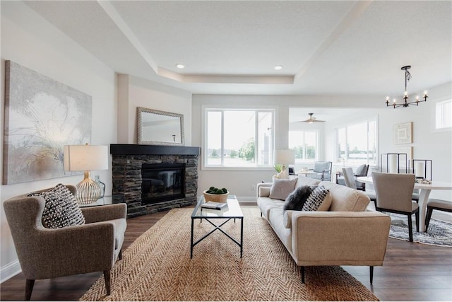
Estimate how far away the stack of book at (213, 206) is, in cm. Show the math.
Opposite edges: (201, 204), (225, 206)
Physical span ≈ 30.7 cm
Apparent span = √((225 - 201)² + (206 - 204)²) = 24 px
Focal length ≈ 220 px
Depth = focal length × physical span / apparent span = 220 × 30.7 / 24 = 281.4 cm
